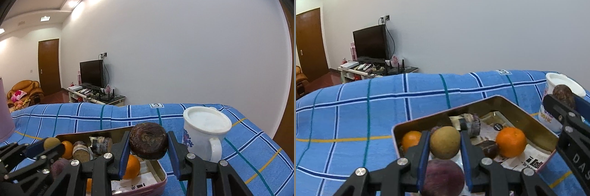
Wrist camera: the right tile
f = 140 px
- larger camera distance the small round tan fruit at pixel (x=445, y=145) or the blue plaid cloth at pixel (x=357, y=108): blue plaid cloth
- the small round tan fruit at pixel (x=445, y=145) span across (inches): 0.9
